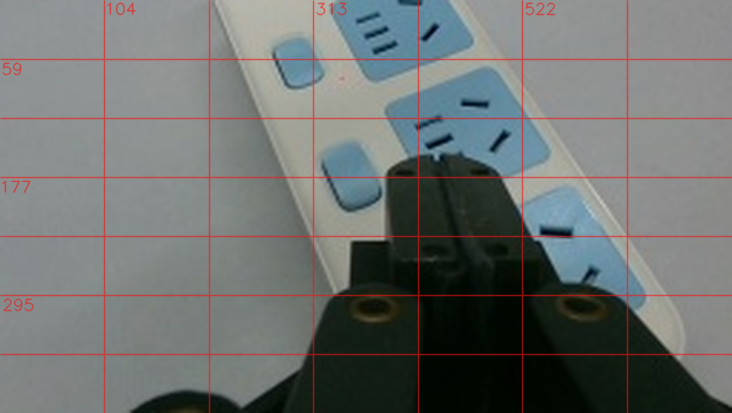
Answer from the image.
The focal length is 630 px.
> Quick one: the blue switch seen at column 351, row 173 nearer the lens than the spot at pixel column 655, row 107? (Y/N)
Y
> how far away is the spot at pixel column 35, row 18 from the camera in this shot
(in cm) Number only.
23.5
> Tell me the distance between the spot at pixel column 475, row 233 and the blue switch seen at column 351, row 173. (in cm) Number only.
7.8
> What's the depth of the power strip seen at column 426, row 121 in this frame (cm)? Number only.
16.9
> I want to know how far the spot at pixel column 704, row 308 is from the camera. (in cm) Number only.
17.4
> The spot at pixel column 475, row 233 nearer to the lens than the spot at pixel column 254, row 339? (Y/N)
Y
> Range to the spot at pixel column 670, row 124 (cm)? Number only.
20.1
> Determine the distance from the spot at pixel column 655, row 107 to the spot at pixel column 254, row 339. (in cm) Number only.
14.8
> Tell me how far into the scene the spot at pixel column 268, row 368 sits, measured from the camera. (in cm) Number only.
17.3
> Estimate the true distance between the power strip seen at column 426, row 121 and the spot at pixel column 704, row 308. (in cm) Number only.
9.5
